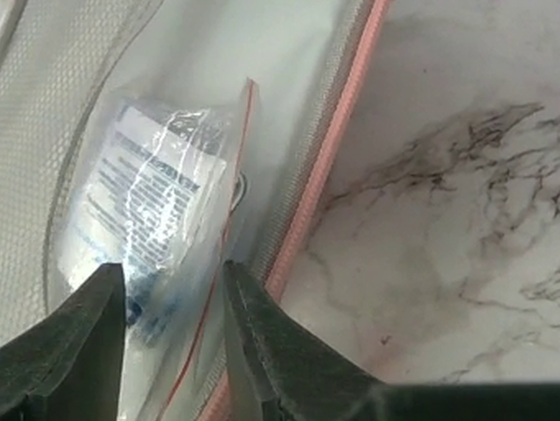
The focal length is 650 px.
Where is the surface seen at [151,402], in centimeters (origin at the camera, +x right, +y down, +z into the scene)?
(-3.3, 4.9, 16.4)

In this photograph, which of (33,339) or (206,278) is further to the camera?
(206,278)

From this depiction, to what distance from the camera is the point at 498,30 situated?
0.378m

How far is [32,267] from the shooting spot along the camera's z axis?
22.8 centimetres

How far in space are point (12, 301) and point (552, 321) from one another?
0.860 ft

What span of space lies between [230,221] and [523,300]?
9.32 inches

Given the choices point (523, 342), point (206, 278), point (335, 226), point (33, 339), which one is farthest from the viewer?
point (335, 226)

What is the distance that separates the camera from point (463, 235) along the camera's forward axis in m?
0.372

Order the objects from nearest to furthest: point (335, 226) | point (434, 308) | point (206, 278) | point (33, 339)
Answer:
1. point (33, 339)
2. point (206, 278)
3. point (434, 308)
4. point (335, 226)

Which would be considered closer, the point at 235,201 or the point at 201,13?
the point at 235,201

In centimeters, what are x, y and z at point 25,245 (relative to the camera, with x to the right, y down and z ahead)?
(-9.8, 1.4, 23.8)

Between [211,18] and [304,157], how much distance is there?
7.6 centimetres

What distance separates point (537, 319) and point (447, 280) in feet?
0.162

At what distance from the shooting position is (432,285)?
378mm

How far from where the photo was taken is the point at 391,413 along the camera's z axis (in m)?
0.034

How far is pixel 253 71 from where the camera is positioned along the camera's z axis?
193 mm

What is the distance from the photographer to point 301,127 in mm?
174

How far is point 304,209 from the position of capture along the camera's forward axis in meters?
0.167

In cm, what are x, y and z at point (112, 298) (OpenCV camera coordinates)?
(-3.2, 1.7, 12.1)

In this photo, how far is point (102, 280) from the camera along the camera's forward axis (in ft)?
0.421

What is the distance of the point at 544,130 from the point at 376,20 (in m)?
0.215

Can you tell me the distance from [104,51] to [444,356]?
24.5cm
